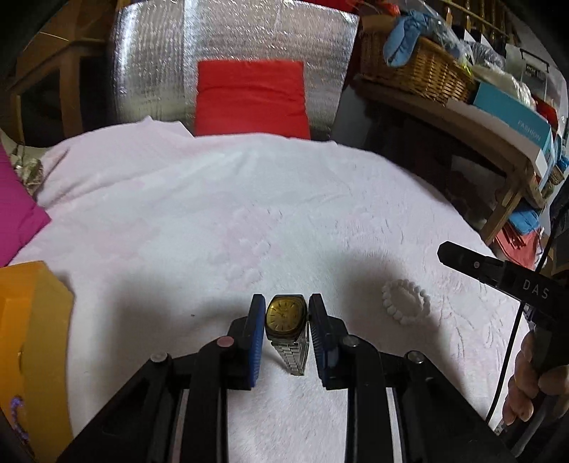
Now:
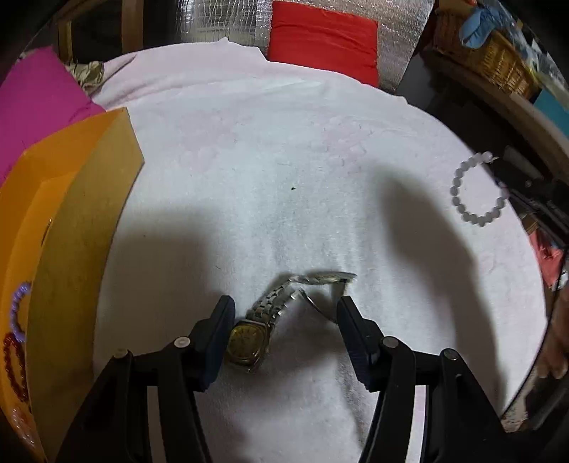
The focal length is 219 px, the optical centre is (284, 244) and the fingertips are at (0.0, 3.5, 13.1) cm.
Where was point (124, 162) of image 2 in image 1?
[56, 309]
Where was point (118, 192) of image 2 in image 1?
[59, 335]
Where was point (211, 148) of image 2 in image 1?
[122, 277]
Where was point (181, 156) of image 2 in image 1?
[100, 289]
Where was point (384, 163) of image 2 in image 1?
[291, 254]
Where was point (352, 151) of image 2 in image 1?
[254, 251]
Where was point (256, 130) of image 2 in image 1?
[161, 247]
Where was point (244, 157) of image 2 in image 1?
[148, 285]
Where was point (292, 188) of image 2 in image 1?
[190, 315]
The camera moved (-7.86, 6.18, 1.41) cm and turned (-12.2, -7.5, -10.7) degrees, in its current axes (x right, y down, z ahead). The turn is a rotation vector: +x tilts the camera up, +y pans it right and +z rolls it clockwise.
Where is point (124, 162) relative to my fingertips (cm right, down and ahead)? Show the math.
Same point in image 1: (56, 309)
Lens distortion: too large to triangulate
Depth by eye ≈ 13.8 cm
Right of the camera ≈ -13.4 cm
Down from the camera ≈ -6.8 cm
Offset = (right, down, depth) - fingertips = (-13.4, -6.8, 13.8) - (0.0, 3.5, 13.1) = (-13.4, -10.3, 0.7) cm
Would closing now pinch that exact spot? no
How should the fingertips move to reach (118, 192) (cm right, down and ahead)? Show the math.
Same point in image 1: (59, 335)
Lens distortion: too large to triangulate
Depth by eye ≈ 13.6 cm
Right of the camera ≈ -13.3 cm
Down from the camera ≈ -4.2 cm
Offset = (right, down, depth) - fingertips = (-13.3, -4.2, 13.6) - (0.0, 3.5, 13.1) = (-13.3, -7.7, 0.5) cm
Would closing now pinch that exact spot? no
